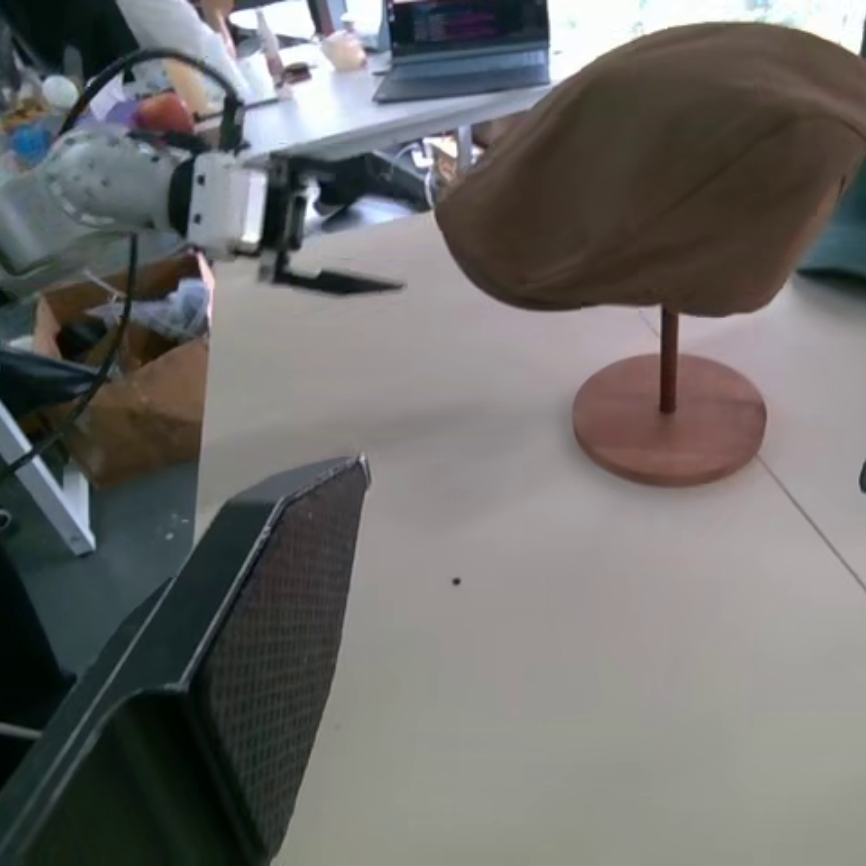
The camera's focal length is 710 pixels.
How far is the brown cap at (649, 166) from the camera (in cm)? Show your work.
Real size ≈ 19.5 cm
Opposite edges: (482, 161), (852, 173)
Size in pixels = √((852 - 482)² + (173 - 161)²) = 370 px
Depth = focal length · real size / size in pixels = 710 · 19.5 / 370 = 37.4 cm
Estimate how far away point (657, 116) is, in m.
0.350
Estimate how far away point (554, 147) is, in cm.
37.5
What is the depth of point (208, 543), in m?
0.071
